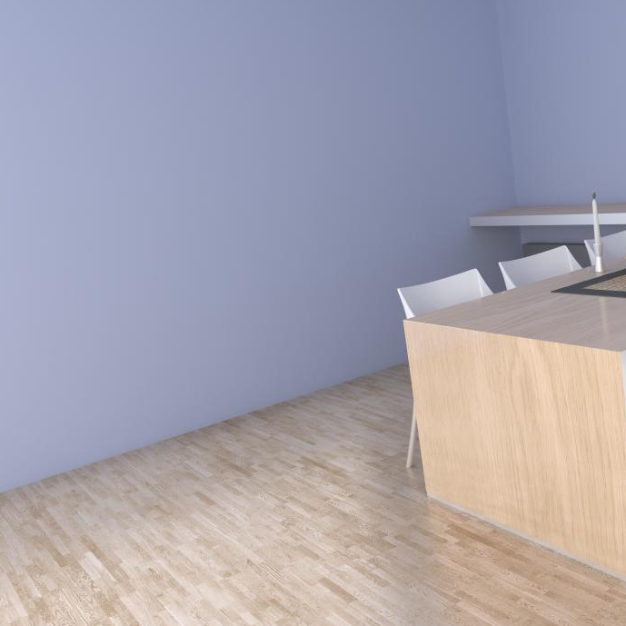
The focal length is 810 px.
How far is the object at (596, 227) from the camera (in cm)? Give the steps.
Edges: (595, 192), (599, 272)
Physical size ~ 34.4 cm
Size in the image = sqrt((599 - 595)**2 + (272 - 192)**2) = 80 px
Depth = focal length * physical size / size in the image = 810 * 34.4 / 80 = 348.3 cm
